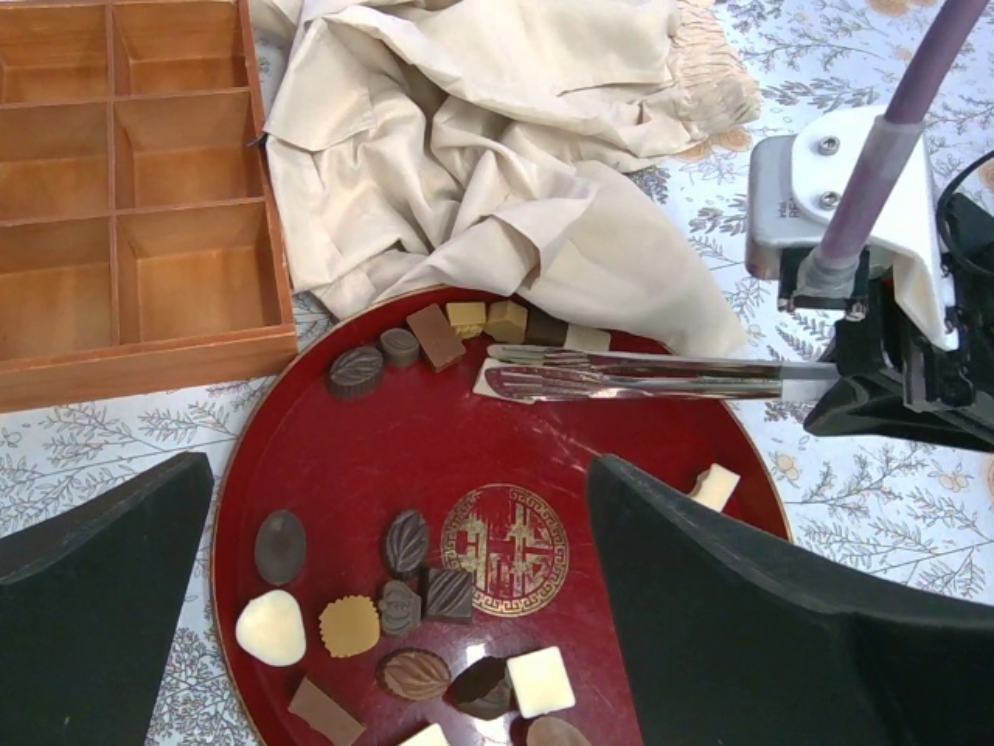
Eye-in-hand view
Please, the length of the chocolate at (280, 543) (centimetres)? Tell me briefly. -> 3.6 centimetres.
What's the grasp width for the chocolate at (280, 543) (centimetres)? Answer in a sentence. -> I'd estimate 2.4 centimetres.
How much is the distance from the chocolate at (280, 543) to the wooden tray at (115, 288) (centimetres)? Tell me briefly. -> About 15.9 centimetres.
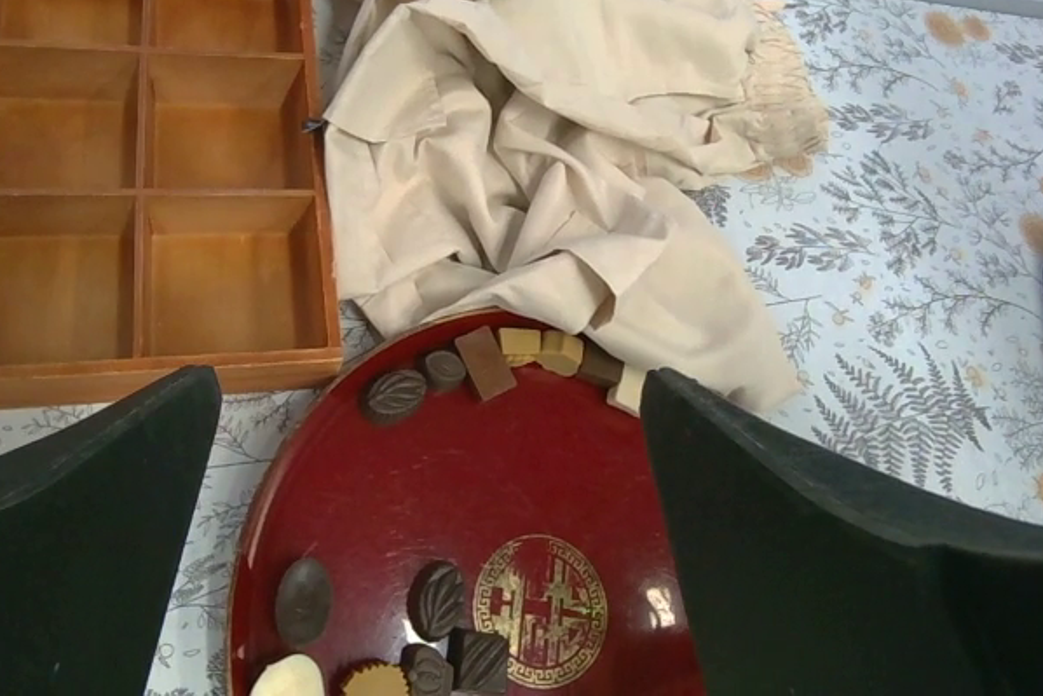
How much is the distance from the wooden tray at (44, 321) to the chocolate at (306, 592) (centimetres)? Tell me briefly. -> About 18.0 centimetres.
